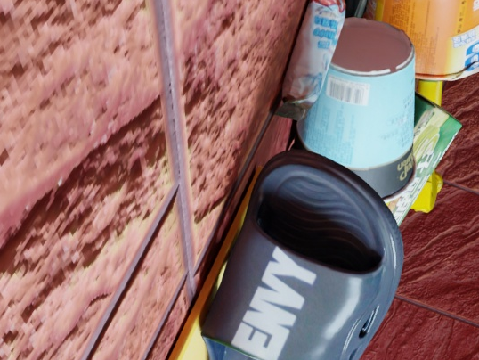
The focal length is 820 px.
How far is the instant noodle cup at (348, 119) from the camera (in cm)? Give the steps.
Opposite edges: (378, 21), (379, 196)
Physical size ≈ 13.9 cm
Size in pixels = √((379 - 378)² + (196 - 21)²) = 175 px
Distance from the camera = focal length × physical size / size in pixels = 820 × 13.9 / 175 = 65.1 cm
